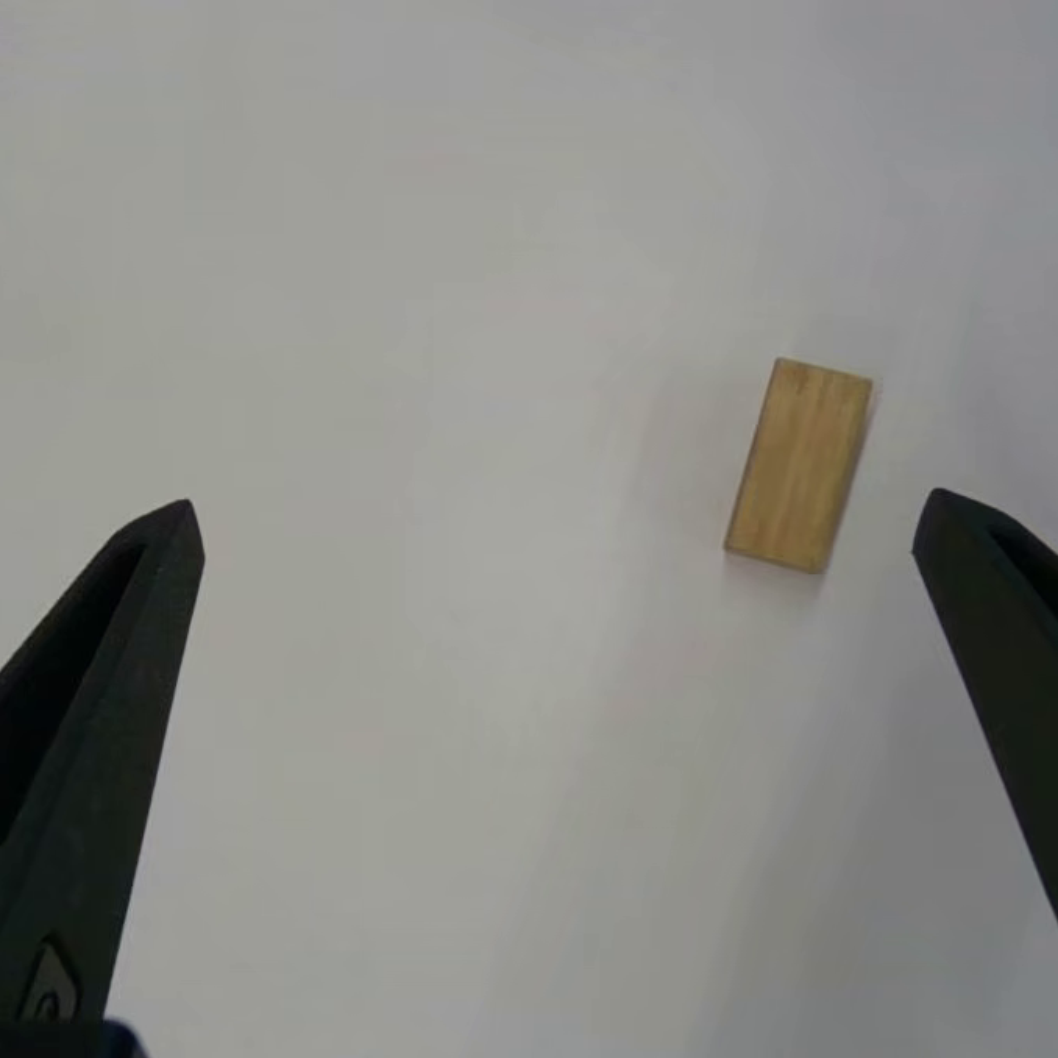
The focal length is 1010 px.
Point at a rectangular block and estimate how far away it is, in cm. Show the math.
Pixel: (798, 464)
Opposite edges: (774, 564), (828, 368)
Size in the image = sqrt((828 - 774)**2 + (564 - 368)**2) = 203 px
Actual size ~ 5.9 cm
Depth = focal length * actual size / size in the image = 1010 * 5.9 / 203 = 29.4 cm
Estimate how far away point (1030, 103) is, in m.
0.31
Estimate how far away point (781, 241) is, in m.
0.33
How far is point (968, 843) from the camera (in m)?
0.32
